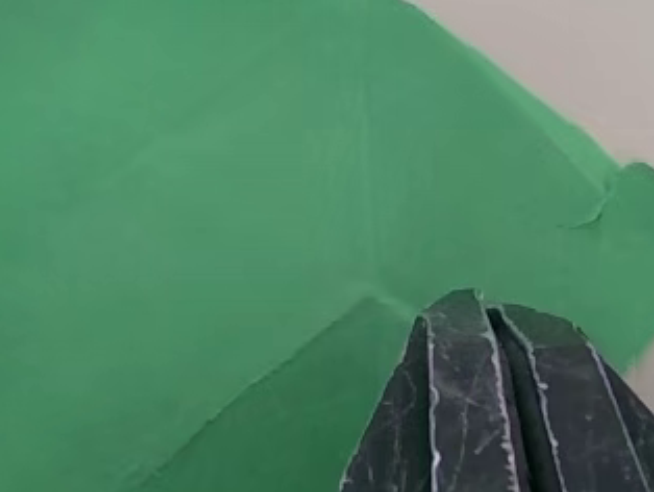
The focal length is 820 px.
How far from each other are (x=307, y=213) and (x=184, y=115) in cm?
2.8

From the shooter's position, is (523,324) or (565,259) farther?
(565,259)

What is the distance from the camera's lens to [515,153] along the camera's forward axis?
12.1 cm

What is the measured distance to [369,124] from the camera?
12.6 centimetres

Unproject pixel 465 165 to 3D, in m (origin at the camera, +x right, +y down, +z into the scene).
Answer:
(0.021, -0.012, 0.121)

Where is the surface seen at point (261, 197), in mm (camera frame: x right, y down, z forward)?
(-10, -7, 125)

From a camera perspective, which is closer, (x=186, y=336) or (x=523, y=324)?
(x=523, y=324)

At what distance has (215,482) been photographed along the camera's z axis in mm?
110

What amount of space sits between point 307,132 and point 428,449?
7.2 centimetres

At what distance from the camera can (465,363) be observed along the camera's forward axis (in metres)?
0.073

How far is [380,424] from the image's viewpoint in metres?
0.072

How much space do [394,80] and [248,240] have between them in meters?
0.034

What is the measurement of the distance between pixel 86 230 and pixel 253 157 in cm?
2.8

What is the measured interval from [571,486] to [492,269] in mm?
55

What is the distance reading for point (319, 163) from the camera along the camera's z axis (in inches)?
4.93

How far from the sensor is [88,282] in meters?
0.128

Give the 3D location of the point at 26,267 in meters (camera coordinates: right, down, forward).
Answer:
(-0.046, 0.003, 0.132)

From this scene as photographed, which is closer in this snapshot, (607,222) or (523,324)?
(523,324)

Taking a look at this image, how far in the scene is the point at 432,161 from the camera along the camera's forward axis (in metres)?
0.122

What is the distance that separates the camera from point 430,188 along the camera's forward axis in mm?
120

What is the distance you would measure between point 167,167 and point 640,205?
2.86 inches
